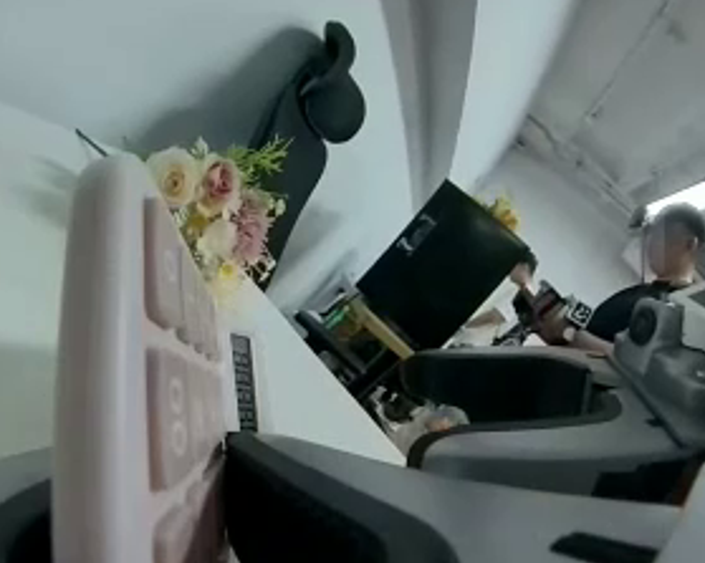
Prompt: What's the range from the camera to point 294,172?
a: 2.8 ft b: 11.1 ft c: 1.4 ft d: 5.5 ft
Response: a

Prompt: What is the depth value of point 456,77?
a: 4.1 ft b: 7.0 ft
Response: a

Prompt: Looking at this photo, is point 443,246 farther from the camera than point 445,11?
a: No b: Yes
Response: b

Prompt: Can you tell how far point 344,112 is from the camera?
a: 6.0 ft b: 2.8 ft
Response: b

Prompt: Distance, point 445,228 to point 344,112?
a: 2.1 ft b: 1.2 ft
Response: a

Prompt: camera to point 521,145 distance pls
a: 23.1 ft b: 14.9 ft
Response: b

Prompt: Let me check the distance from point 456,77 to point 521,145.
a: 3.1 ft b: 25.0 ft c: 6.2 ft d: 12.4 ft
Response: d

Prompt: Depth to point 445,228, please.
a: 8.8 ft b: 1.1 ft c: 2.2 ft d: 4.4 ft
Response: d

